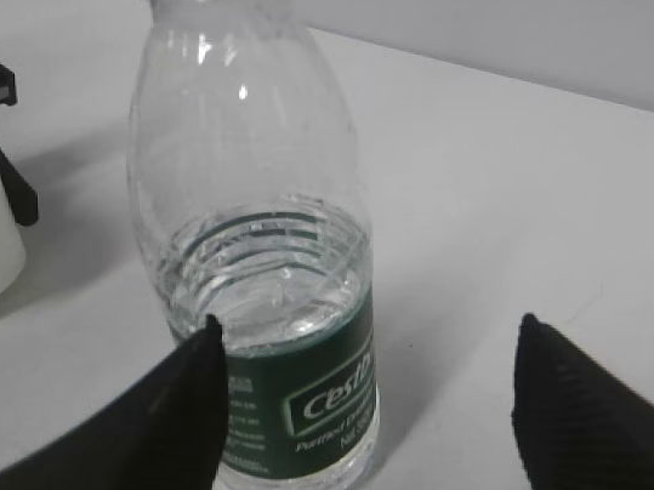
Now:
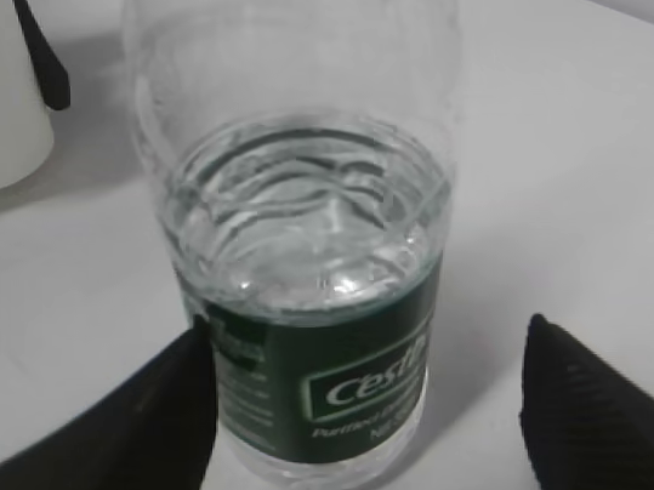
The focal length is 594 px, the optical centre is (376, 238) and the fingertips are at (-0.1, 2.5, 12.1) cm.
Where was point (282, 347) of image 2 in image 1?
[264, 375]
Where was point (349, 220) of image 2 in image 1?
[298, 274]
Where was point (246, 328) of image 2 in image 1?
[235, 365]
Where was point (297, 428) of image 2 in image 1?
[284, 445]
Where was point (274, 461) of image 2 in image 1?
[267, 483]
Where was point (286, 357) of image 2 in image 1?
[269, 383]
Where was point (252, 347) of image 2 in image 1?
[244, 380]
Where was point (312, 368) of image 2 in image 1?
[289, 389]
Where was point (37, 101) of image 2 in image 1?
[9, 220]
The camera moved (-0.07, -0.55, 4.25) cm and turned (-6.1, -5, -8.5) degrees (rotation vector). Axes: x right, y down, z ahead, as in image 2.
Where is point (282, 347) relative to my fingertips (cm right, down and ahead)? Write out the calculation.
Same point in image 1: (264, 375)
Lens distortion: small
With the camera's turn undone = (264, 375) rotated by (6.1, 5, 8.5) degrees = (304, 295)
Shift in y = 295 - 347 = -52 px
Pixels from centre = 295 - 238 = 57 px
Depth = (focal length * move down - pixels from centre * move ahead) / shift = (594 * (-0.55) - 57 * 4.25) / (-52) = (-326.7 - 242.25) / (-52) = -568.95 / (-52) = 10.9 cm
Right of the camera = (x - centre x) * depth / focal length = (282 - 376) * 10.9 / 594 = -1.7 cm
Down from the camera = (y - centre y) * depth / focal length = (347 - 238) * 10.9 / 594 = 2.0 cm
Offset = (right, down, depth) - fingertips = (-1.7, 2.0, 10.9) - (-0.1, 2.5, 12.1) = (-1.6, -0.5, -1.2) cm
Between the fingers? yes
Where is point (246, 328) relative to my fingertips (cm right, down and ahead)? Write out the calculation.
Same point in image 1: (235, 365)
Lens distortion: small
With the camera's turn undone = (235, 365) rotated by (6.1, 5, 8.5) degrees = (278, 281)
Shift in y = 281 - 328 = -47 px
Pixels from centre = 281 - 238 = 43 px
Depth = (focal length * move down - pixels from centre * move ahead) / shift = (594 * (-0.55) - 43 * 4.25) / (-47) = (-326.7 - 182.75) / (-47) = -509.45 / (-47) = 10.8 cm
Right of the camera = (x - centre x) * depth / focal length = (246 - 376) * 10.8 / 594 = -2.4 cm
Down from the camera = (y - centre y) * depth / focal length = (328 - 238) * 10.8 / 594 = 1.6 cm
Offset = (right, down, depth) - fingertips = (-2.4, 1.6, 10.8) - (-0.1, 2.5, 12.1) = (-2.3, -0.9, -1.3) cm
Between the fingers? maybe
